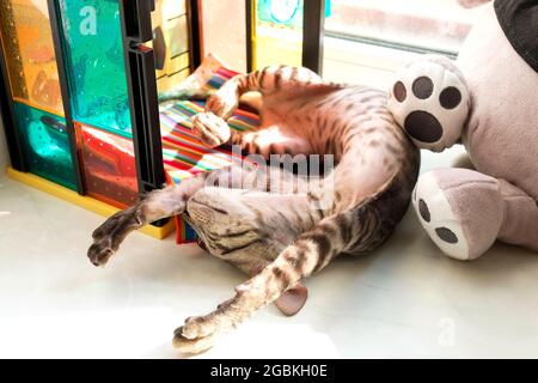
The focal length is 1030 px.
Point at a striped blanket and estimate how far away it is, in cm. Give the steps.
Location: (191, 147)
Edge pixels: (177, 241), (218, 70)
Apparent size = √((218 − 177)² + (241 − 70)²) = 176 px
Actual size ≈ 24.5 cm
Distance from the camera = focal length × actual size ÷ apparent size = 1030 × 24.5 ÷ 176 = 143.4 cm
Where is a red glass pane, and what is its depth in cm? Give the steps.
Location: (108, 166)
Edge pixels: (87, 126), (127, 205)
Apparent size = √((127 − 87)² + (205 − 126)²) = 89 px
Actual size ≈ 11.8 cm
Distance from the camera = focal length × actual size ÷ apparent size = 1030 × 11.8 ÷ 89 = 136.6 cm
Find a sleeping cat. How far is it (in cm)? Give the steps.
Location: (277, 212)
Edge pixels: (96, 265), (390, 114)
Apparent size = √((390 − 96)² + (265 − 114)²) = 331 px
Actual size ≈ 41.2 cm
Distance from the camera = focal length × actual size ÷ apparent size = 1030 × 41.2 ÷ 331 = 128.2 cm
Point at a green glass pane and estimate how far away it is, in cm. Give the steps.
Location: (46, 145)
Edge pixels: (20, 103), (73, 189)
Apparent size = √((73 − 20)² + (189 − 103)²) = 101 px
Actual size ≈ 14.2 cm
Distance from the camera = focal length × actual size ÷ apparent size = 1030 × 14.2 ÷ 101 = 144.8 cm
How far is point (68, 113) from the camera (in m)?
1.36
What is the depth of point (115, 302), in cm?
124.5
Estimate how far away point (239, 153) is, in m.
1.43
